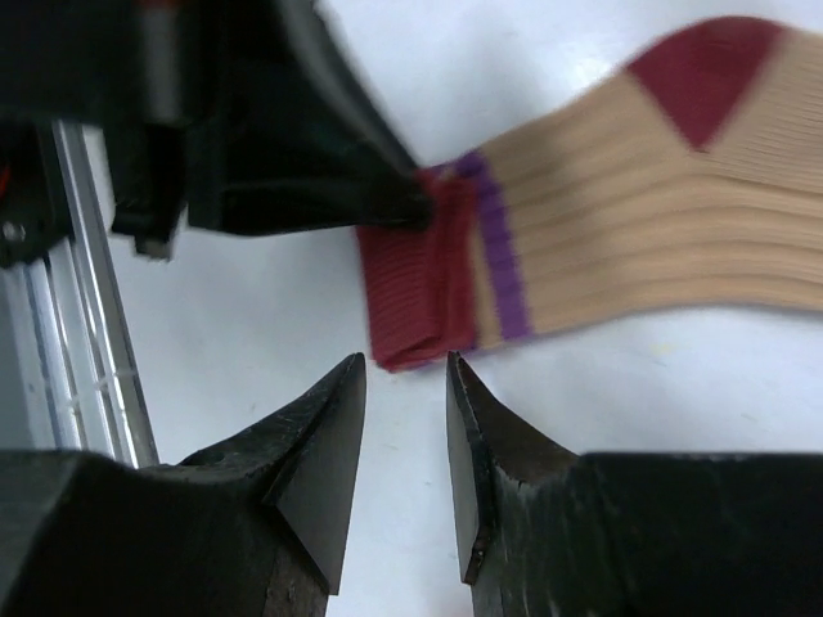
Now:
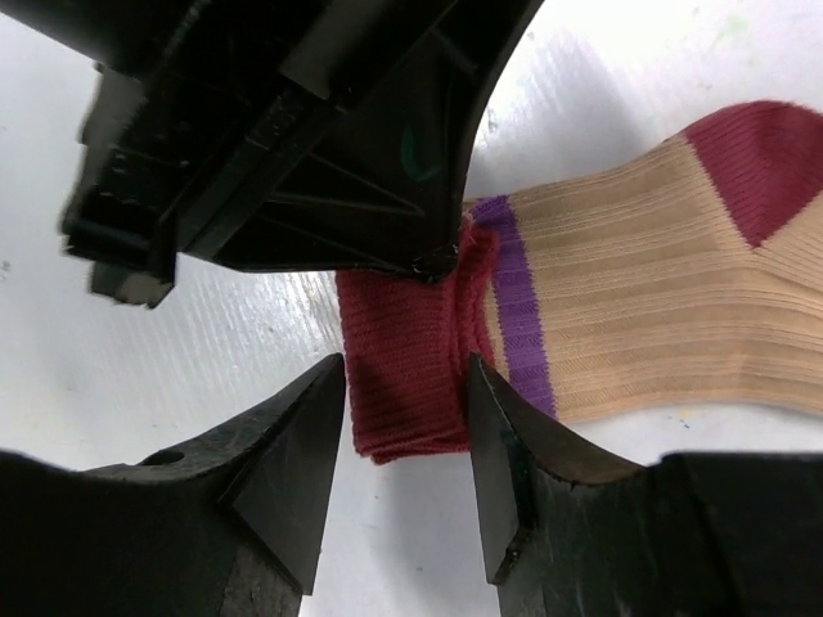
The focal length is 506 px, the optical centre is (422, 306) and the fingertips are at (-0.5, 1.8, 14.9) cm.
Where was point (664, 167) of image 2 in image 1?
[609, 95]
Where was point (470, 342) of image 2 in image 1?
[455, 270]
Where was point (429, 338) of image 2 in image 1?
[422, 270]
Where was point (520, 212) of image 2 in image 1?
[492, 157]
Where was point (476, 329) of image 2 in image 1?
[460, 260]
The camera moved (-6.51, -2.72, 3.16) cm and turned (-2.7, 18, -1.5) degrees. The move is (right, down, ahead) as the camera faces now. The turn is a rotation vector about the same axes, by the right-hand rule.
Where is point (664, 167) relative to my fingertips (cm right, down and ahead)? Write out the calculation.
Match in image 1: (609, 95)
Lens distortion: small
With the camera's turn undone = (609, 95) rotated by (2.7, -18, 1.5) degrees = (450, 84)
Parallax in x = 450 − 664 = -214 px
Pixels from centre = 450 − 422 = 28 px
Depth = (focal length × move right − pixels from centre × move ahead) ÷ parallax = (506 × (-6.51) − 28 × 3.16) ÷ (-214) = (-3294.06 − 88.48) ÷ (-214) = -3382.54 ÷ (-214) = 15.8 cm
Right of the camera = (x − centre x) × depth ÷ focal length = (664 − 422) × 15.8 ÷ 506 = 7.6 cm
Down from the camera = (y − centre y) × depth ÷ focal length = (167 − 306) × 15.8 ÷ 506 = -4.3 cm
From the fingertips = (right, down, depth) − fingertips = (7.6, -4.3, 15.8) − (-0.5, 1.8, 14.9) = (8.1, -6.1, 0.9) cm
Would closing now pinch that exact spot? no
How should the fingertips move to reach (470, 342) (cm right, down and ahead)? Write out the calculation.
Match in image 1: (455, 270)
Lens distortion: small
With the camera's turn undone = (455, 270) rotated by (2.7, -18, 1.5) degrees = (294, 243)
Parallax in x = 294 − 470 = -176 px
Pixels from centre = 294 − 422 = -128 px
Depth = (focal length × move right − pixels from centre × move ahead) ÷ parallax = (506 × (-6.51) − (-128) × 3.16) ÷ (-176) = (-3294.06 − (-404.48)) ÷ (-176) = -2889.58 ÷ (-176) = 16.4 cm
Right of the camera = (x − centre x) × depth ÷ focal length = (470 − 422) × 16.4 ÷ 506 = 1.6 cm
Down from the camera = (y − centre y) × depth ÷ focal length = (342 − 306) × 16.4 ÷ 506 = 1.2 cm
From the fingertips = (right, down, depth) − fingertips = (1.6, 1.2, 16.4) − (-0.5, 1.8, 14.9) = (2.1, -0.6, 1.5) cm
Would closing now pinch that exact spot? maybe
